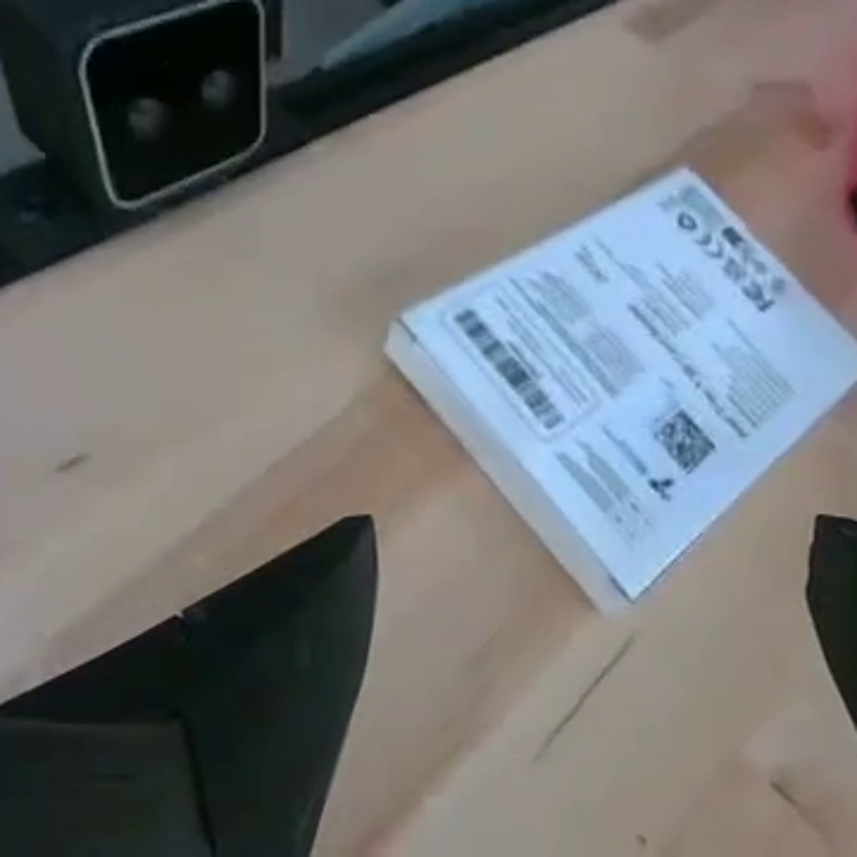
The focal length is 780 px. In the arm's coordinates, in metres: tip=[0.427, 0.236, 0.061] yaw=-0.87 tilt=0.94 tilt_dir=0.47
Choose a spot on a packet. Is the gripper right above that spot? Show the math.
Packet: at (632, 379)
Where the gripper would land: (488, 673)
Error right in the image ≈ 0.029 m
Error up in the image ≈ 0.071 m
Image right, in the arm's axes = (cos(yaw), sin(yaw)) = (cos(-0.87), sin(-0.87)) = (0.645, -0.764)
Image up, in the arm's axes = (-sin(yaw), cos(yaw)) = (0.764, 0.645)
Move = error right × image right + error up × image up = 0.029 × (0.645, -0.764) + 0.071 × (0.764, 0.645) = (0.073, 0.024) m
Goal = tip + move = (0.427, 0.236) + (0.073, 0.024) = (0.500, 0.260) m
Length of the move = √(0.073² + 0.024²) = 0.077 m
Lined up (within 0.02 m)? 0.077 ≥ 0.02, so no
